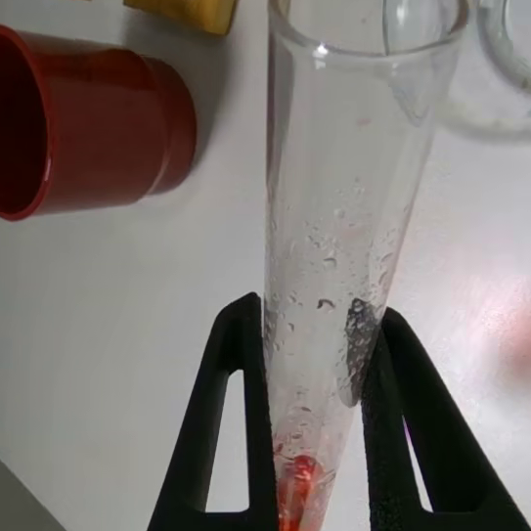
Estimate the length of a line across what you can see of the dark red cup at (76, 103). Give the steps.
Actual size ≈ 7.6 cm
Opposite edges: (56, 211), (88, 42)
Size in the image = sqrt((88 - 56)^2 + (211 - 42)^2) = 172 px
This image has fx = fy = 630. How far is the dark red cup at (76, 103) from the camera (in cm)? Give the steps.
Depth = focal length * actual size / size in the image = 630 * 7.6 / 172 = 27.8 cm
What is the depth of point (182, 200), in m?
0.341
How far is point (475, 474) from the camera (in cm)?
8.6
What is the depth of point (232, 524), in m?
0.081
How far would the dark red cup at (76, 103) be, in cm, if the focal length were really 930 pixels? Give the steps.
Depth = focal length * actual size / size in the image = 930 * 7.6 / 172 = 41.1 cm
